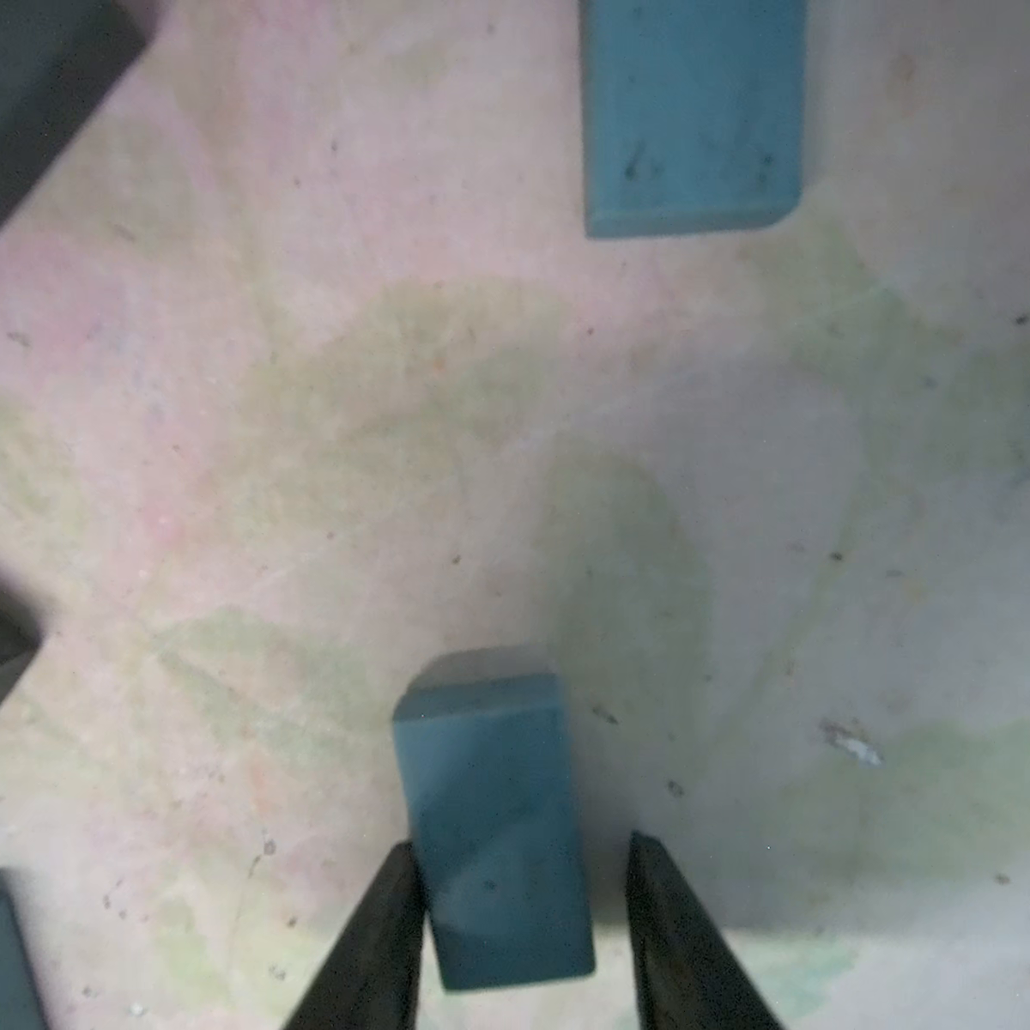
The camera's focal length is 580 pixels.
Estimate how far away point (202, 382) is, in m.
0.082
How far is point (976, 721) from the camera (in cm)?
9.1
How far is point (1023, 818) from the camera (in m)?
0.094
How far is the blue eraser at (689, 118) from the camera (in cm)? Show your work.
Real span ≈ 2.5 cm
Edges: (584, 118), (802, 118)
Span in pixels = 802 - 584 = 218 px
Distance = focal length * real span / span in pixels = 580 * 2.5 / 218 = 6.7 cm
